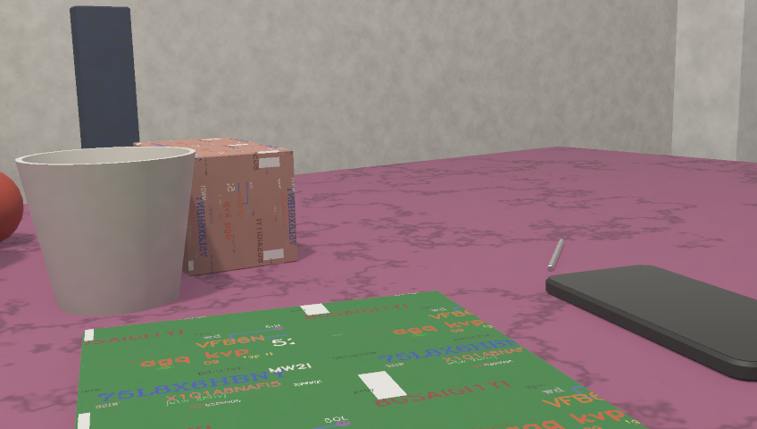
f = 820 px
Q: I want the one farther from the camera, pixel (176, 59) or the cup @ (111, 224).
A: pixel (176, 59)
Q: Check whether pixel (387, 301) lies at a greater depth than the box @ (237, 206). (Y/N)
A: N
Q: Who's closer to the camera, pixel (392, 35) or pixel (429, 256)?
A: pixel (429, 256)
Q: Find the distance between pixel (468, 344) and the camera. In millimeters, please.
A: 337 mm
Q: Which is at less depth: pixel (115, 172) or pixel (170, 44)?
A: pixel (115, 172)
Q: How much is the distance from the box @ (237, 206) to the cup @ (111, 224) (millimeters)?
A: 110 mm
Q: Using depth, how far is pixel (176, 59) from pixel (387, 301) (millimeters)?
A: 2877 mm
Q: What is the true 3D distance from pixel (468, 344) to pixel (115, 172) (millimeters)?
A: 191 mm
